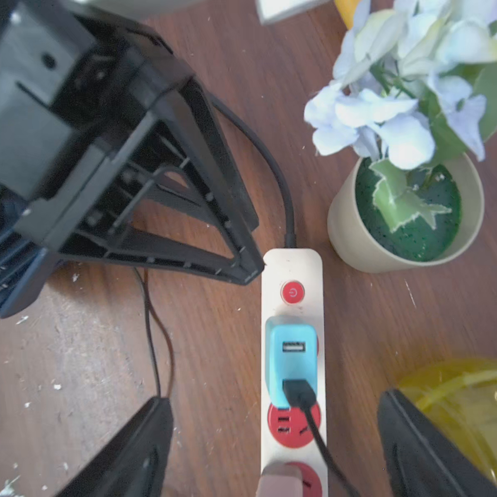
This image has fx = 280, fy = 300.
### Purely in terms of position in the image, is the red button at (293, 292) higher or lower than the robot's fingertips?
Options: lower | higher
higher

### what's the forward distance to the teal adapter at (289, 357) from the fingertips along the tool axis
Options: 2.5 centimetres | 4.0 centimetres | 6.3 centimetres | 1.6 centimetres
6.3 centimetres

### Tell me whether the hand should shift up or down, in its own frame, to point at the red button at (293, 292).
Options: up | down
down

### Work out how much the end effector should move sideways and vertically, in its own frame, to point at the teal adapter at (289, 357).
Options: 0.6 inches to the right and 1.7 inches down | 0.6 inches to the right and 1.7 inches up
0.6 inches to the right and 1.7 inches down

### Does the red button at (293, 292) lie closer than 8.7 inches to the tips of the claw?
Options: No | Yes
Yes

